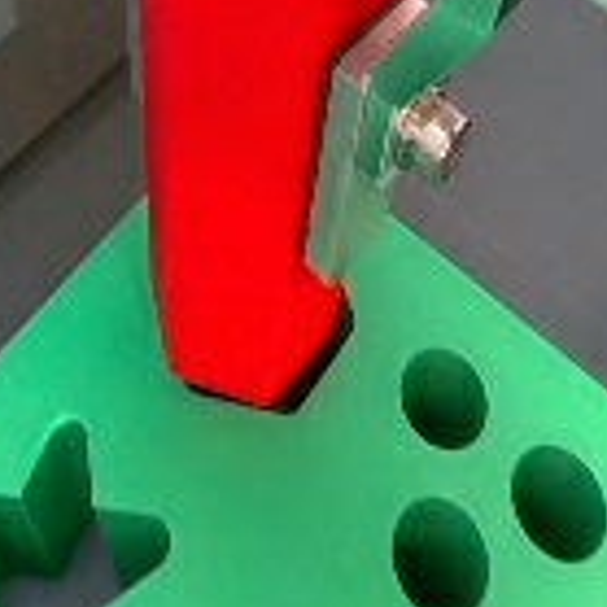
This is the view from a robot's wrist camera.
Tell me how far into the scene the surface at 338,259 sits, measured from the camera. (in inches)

roughly 5.1 inches

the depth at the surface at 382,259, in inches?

roughly 7.8 inches

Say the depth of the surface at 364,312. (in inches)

roughly 7.5 inches

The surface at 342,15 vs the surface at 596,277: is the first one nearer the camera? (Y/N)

Y

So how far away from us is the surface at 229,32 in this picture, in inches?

roughly 4.2 inches

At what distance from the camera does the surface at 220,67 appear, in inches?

roughly 4.4 inches

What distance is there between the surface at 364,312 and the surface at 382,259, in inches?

roughly 0.6 inches

